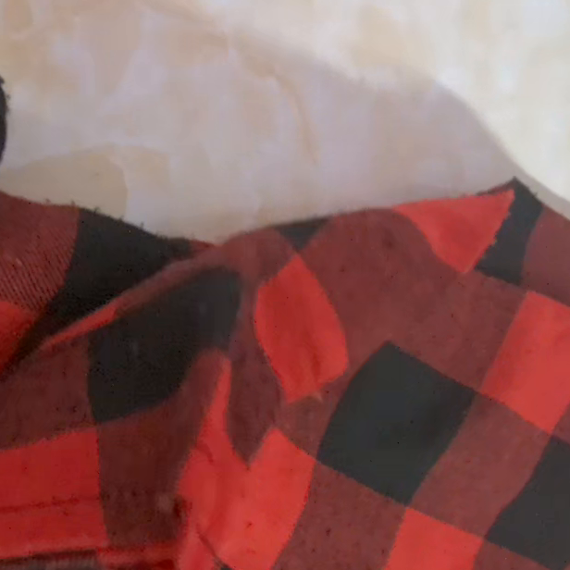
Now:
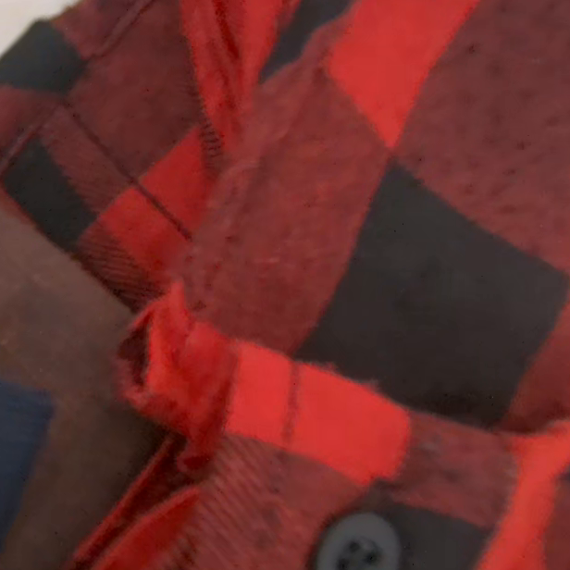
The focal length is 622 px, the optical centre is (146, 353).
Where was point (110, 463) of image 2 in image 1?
out of view
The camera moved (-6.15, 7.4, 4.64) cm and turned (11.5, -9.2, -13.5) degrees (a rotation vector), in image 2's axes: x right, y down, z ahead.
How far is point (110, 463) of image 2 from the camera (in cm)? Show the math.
Match in image 1: out of view, so can't triangulate
Estimated depth ≈ 9.7 cm
